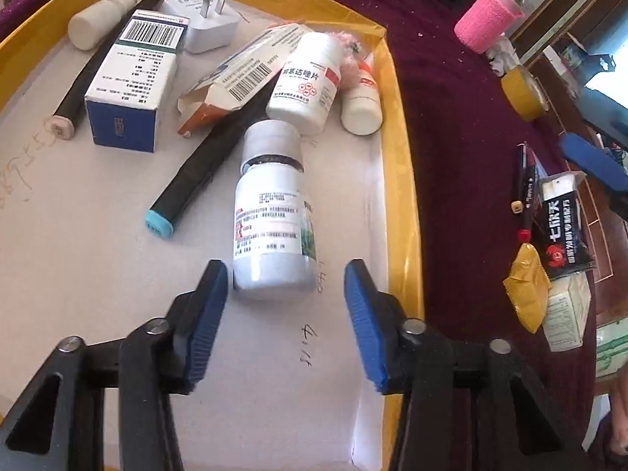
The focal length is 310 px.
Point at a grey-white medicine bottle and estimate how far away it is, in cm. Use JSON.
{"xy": [275, 217], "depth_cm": 11.7}
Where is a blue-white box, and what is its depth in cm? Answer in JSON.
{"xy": [137, 78], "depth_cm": 12.0}
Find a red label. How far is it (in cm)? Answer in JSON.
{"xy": [332, 77], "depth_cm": 16.2}
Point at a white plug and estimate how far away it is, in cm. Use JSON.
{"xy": [202, 20], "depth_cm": 16.8}
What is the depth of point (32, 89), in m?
0.125
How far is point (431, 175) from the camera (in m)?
0.224
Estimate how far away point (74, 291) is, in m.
0.101
